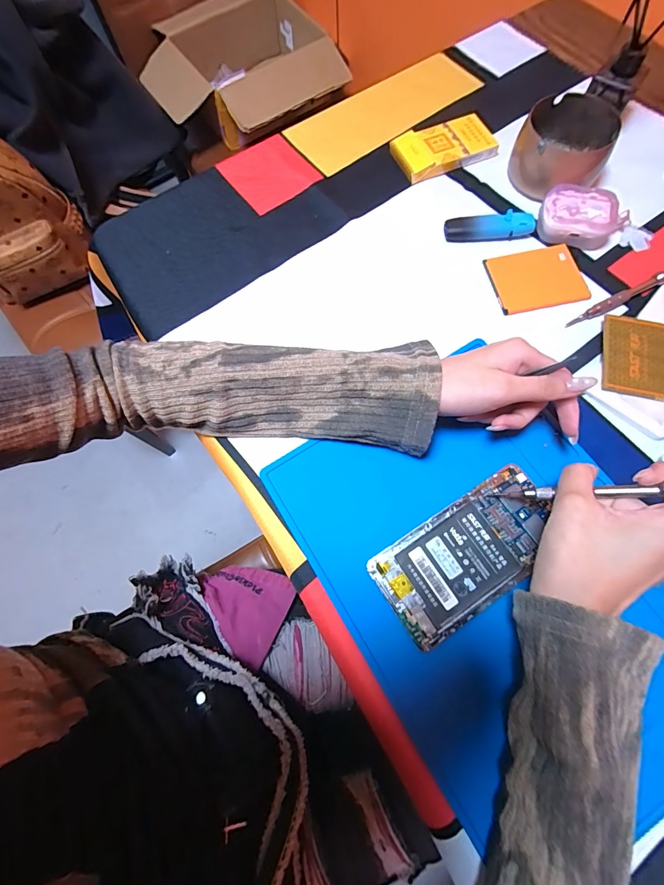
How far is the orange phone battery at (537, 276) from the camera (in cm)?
35.1
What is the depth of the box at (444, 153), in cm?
40.3
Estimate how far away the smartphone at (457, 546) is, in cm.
27.2
